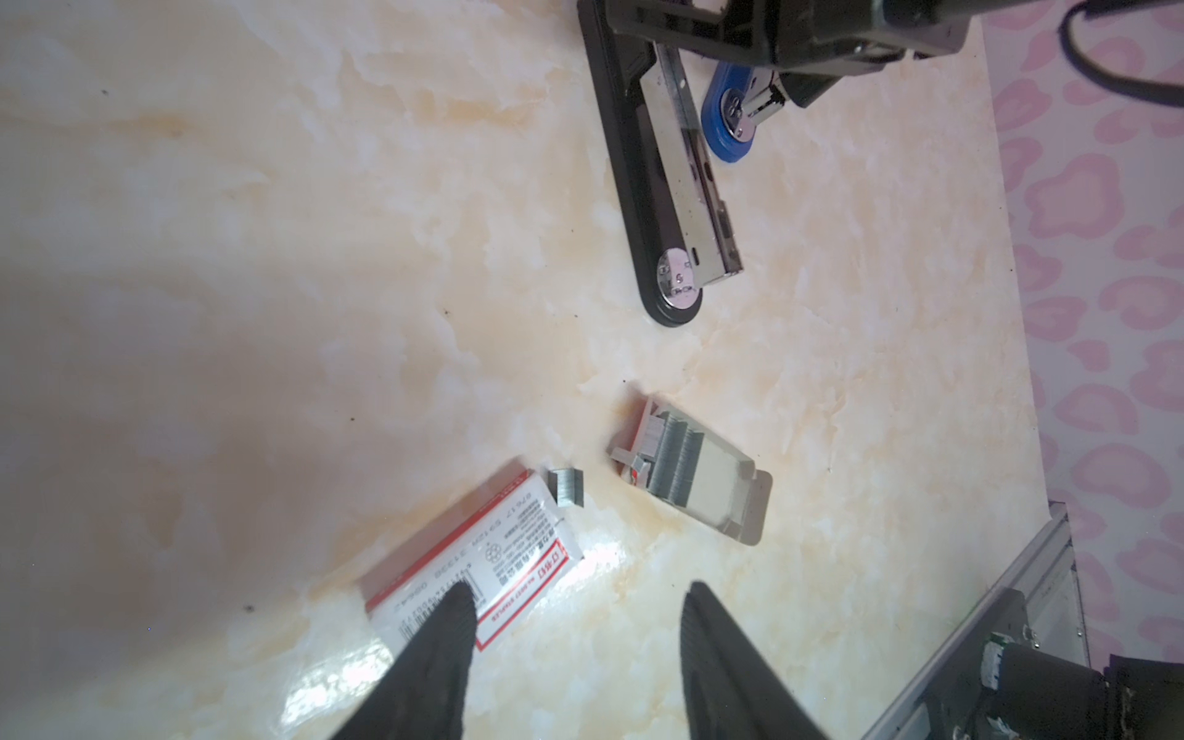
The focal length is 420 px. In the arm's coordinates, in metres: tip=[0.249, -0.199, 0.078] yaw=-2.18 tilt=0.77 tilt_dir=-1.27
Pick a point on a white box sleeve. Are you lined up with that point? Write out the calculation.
White box sleeve: pixel (506, 557)
Where the gripper would land, going straight down: (485, 542)
Offset right in the picture: about 0.008 m
Offset up in the picture: about -0.006 m
Picture right, in the arm's axes = (cos(yaw), sin(yaw)) = (cos(-2.18), sin(-2.18)) = (-0.572, -0.820)
Picture up, in the arm's axes = (-sin(yaw), cos(yaw)) = (0.820, -0.572)
Move = offset right * picture right + offset up * picture up = 0.008 * (-0.572, -0.820) + (-0.006) * (0.820, -0.572) = (-0.009, -0.003) m
Target = tip + move = (0.249, -0.199) + (-0.009, -0.003) = (0.240, -0.202) m
Distance to move = sqrt((-0.009)^2 + (-0.003)^2) = 0.009 m
Lined up (within 0.02 m)? 0.009 < 0.02, so yes
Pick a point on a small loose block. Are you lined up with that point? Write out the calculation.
Small loose block: pixel (568, 488)
Where the gripper would land, going straight down: (485, 542)
Offset right in the picture: about 0.038 m
Offset up in the picture: about 0.013 m
Picture right, in the arm's axes = (cos(yaw), sin(yaw)) = (cos(-2.18), sin(-2.18)) = (-0.572, -0.820)
Picture up, in the arm's axes = (-sin(yaw), cos(yaw)) = (0.820, -0.572)
Move = offset right * picture right + offset up * picture up = 0.038 * (-0.572, -0.820) + 0.013 * (0.820, -0.572) = (-0.011, -0.039) m
Target = tip + move = (0.249, -0.199) + (-0.011, -0.039) = (0.238, -0.238) m
Distance to move = sqrt((-0.011)^2 + (-0.039)^2) = 0.041 m
Lined up (within 0.02 m)? 0.041 >= 0.02, so no
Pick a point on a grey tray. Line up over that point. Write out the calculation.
Grey tray: pixel (737, 506)
Where the gripper would land, going straight down: (485, 542)
Offset right in the picture: about 0.145 m
Offset up in the picture: about -0.005 m (measured in the arm's xy plane; from this camera angle, the point appears above the landing spot)
Picture right, in the arm's axes = (cos(yaw), sin(yaw)) = (cos(-2.18), sin(-2.18)) = (-0.572, -0.820)
Picture up, in the arm's axes = (-sin(yaw), cos(yaw)) = (0.820, -0.572)
Move = offset right * picture right + offset up * picture up = 0.145 * (-0.572, -0.820) + (-0.005) * (0.820, -0.572) = (-0.087, -0.116) m
Target = tip + move = (0.249, -0.199) + (-0.087, -0.116) = (0.162, -0.315) m
Distance to move = sqrt((-0.087)^2 + (-0.116)^2) = 0.145 m
Already lined up (within 0.02 m)? 0.145 >= 0.02, so no
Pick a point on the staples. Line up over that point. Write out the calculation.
Staples: pixel (673, 458)
Where the gripper would land, going straight down: (485, 542)
Offset right in the picture: about 0.093 m
Offset up in the picture: about 0.022 m
Picture right, in the arm's axes = (cos(yaw), sin(yaw)) = (cos(-2.18), sin(-2.18)) = (-0.572, -0.820)
Picture up, in the arm's axes = (-sin(yaw), cos(yaw)) = (0.820, -0.572)
Move = offset right * picture right + offset up * picture up = 0.093 * (-0.572, -0.820) + 0.022 * (0.820, -0.572) = (-0.035, -0.089) m
Target = tip + move = (0.249, -0.199) + (-0.035, -0.089) = (0.214, -0.288) m
Distance to move = sqrt((-0.035)^2 + (-0.089)^2) = 0.096 m
Already lined up (within 0.02 m)? 0.096 >= 0.02, so no
